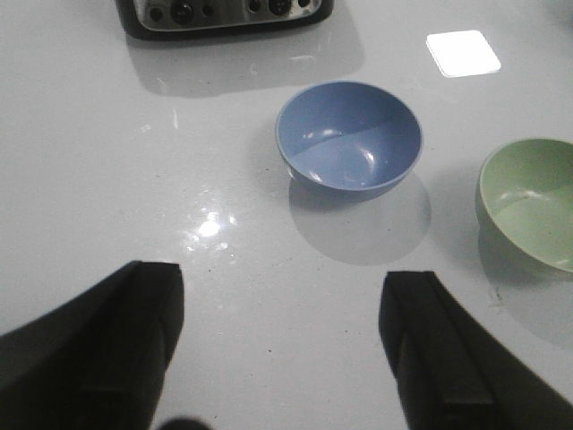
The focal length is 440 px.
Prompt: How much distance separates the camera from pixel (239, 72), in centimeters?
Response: 52.9 centimeters

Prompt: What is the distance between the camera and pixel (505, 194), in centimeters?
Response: 41.6 centimeters

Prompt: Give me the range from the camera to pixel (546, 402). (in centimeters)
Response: 7.0 centimeters

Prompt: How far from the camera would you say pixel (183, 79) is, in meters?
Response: 0.521 meters

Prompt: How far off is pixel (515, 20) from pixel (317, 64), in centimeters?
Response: 27.8 centimeters

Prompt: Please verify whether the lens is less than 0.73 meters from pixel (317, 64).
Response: yep

